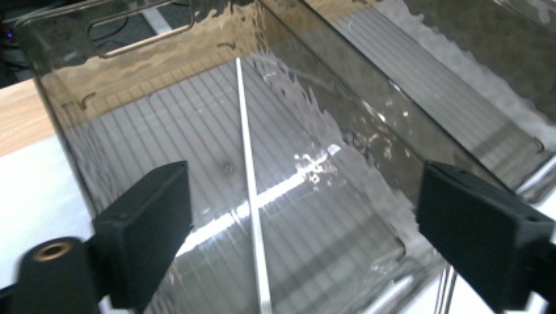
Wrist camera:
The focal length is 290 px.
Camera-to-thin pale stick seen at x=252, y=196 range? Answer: Roughly 21.5cm.
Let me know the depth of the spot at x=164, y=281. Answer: It's about 18.4cm away.
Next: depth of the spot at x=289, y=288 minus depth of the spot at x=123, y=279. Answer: It's 12.3cm farther away.
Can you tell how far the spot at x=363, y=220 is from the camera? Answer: About 21.3cm.
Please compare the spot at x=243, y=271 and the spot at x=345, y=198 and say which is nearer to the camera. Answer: the spot at x=243, y=271
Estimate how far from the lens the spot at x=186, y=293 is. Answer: 18.2cm.
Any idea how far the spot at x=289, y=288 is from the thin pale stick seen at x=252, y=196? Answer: It comes to 6.9cm.
